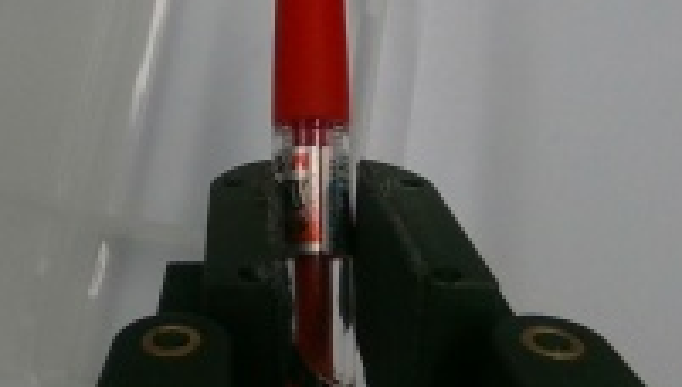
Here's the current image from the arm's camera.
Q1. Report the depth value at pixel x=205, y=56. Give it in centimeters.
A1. 21.1 centimetres

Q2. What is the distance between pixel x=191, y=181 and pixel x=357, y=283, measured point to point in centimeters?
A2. 11.9 centimetres

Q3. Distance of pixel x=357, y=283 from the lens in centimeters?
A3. 9.3 centimetres

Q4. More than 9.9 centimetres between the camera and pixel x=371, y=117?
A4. Yes

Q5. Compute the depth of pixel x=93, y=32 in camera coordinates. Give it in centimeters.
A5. 21.3 centimetres

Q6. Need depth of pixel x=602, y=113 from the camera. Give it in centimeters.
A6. 20.9 centimetres

